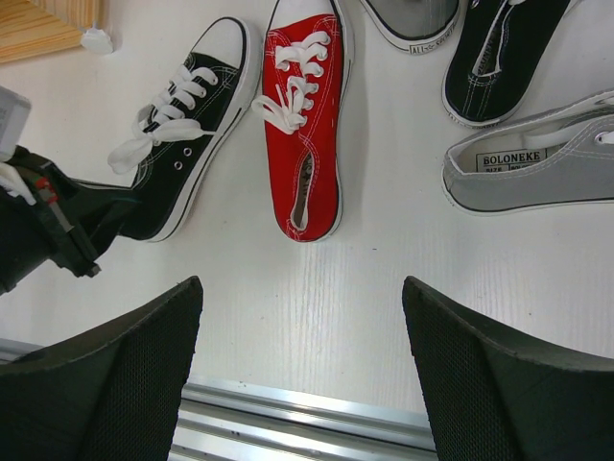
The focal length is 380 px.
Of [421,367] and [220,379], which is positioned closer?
[421,367]

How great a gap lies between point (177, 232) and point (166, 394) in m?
0.340

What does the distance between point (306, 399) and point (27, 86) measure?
22.74 inches

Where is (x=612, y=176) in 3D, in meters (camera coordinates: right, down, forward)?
(0.206, -0.037, 0.248)

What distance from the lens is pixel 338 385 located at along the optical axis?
1.162ft

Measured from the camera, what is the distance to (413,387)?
0.329m

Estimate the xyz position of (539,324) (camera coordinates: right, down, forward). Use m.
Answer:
(0.188, 0.074, 0.296)

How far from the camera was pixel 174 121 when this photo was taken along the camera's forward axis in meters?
0.363

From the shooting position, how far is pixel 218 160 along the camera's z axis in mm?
413

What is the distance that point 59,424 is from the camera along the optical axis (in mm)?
63

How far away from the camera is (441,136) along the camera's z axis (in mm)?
329

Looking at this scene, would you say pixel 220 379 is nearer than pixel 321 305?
No

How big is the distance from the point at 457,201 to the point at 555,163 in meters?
0.072

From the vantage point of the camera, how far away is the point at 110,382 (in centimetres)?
7.9

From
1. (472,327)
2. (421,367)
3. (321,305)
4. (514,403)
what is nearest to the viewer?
(514,403)

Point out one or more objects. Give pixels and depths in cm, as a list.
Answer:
- grey sneaker (537, 173): 25.2 cm
- red sneaker (302, 125): 31.8 cm

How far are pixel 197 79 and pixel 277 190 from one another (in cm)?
14.4

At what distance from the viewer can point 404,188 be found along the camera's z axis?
339 mm
